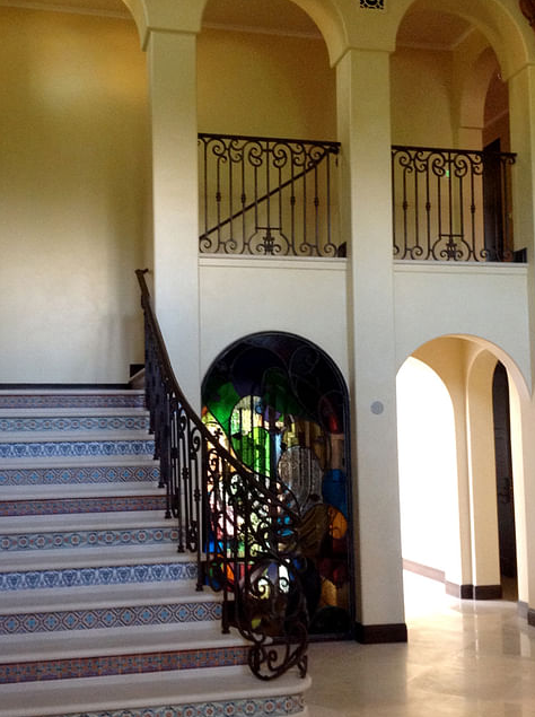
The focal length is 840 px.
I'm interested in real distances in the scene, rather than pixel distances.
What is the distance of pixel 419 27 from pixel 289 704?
7422mm

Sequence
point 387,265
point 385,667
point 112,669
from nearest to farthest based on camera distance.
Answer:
point 112,669, point 385,667, point 387,265

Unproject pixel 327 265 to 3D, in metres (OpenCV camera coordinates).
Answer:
(0.53, -0.81, 7.39)

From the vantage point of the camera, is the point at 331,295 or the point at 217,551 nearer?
the point at 217,551

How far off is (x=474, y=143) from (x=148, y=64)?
4.03 meters

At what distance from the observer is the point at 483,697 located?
5.60m

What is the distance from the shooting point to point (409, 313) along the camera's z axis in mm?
7528

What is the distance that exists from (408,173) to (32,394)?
4.89m

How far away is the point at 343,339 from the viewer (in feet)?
24.3

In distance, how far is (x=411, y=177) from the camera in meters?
9.40

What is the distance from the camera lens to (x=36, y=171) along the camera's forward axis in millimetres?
8735

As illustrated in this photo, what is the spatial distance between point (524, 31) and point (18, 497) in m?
6.08

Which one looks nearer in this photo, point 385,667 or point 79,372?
point 385,667

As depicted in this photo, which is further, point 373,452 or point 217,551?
point 373,452

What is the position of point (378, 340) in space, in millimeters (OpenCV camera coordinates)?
(964, -157, 7359)

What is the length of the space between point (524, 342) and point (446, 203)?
7.89 ft

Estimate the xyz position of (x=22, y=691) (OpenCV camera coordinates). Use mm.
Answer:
(-1261, 1710, 4297)

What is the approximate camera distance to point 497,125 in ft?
42.4

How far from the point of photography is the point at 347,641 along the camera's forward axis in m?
7.08

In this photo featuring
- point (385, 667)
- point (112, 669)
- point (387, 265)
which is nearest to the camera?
point (112, 669)

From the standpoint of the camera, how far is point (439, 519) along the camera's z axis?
9832 millimetres

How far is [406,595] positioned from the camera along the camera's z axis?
910cm

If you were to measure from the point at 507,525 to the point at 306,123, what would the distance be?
590 centimetres
